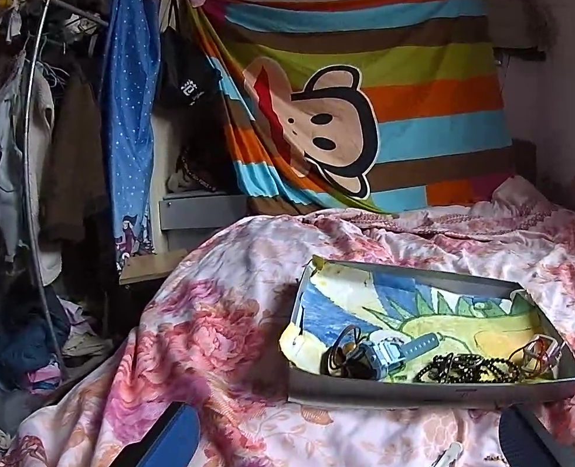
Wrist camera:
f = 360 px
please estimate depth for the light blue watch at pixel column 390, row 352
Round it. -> The light blue watch at pixel column 390, row 352 sits about 0.3 m away.
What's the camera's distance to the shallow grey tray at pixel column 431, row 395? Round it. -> The shallow grey tray at pixel column 431, row 395 sits about 0.3 m away.
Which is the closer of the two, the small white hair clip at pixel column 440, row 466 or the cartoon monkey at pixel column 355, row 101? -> It's the small white hair clip.
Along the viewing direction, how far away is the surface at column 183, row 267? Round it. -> I'd estimate 0.7 m.
